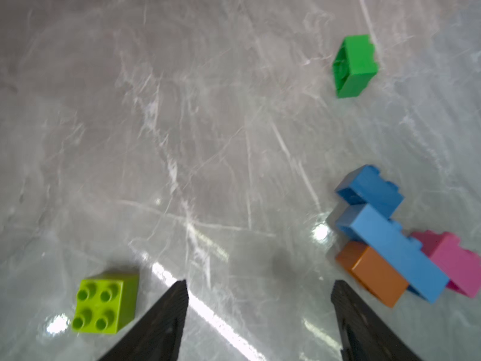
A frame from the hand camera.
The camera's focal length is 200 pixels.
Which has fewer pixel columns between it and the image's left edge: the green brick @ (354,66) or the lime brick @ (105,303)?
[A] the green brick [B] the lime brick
B
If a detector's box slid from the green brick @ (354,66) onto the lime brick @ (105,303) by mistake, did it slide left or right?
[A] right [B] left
B
